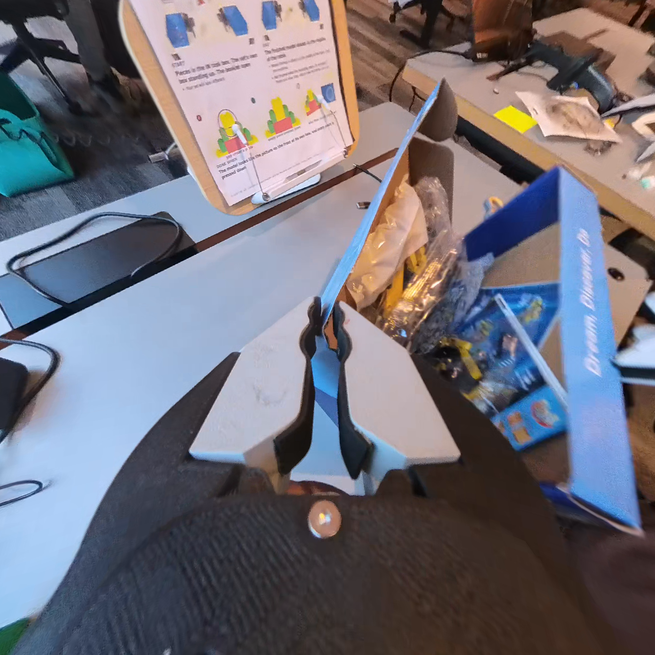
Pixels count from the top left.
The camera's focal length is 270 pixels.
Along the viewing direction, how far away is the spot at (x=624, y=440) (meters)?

It's about 0.168 m away.

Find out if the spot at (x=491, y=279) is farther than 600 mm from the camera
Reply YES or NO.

NO

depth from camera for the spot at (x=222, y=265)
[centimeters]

Roughly 44.3 cm from the viewpoint.

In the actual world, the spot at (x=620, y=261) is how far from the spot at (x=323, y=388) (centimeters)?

That's roughly 76.7 cm.

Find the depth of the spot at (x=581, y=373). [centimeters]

Roughly 17.8 cm.

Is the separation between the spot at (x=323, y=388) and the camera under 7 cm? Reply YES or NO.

NO

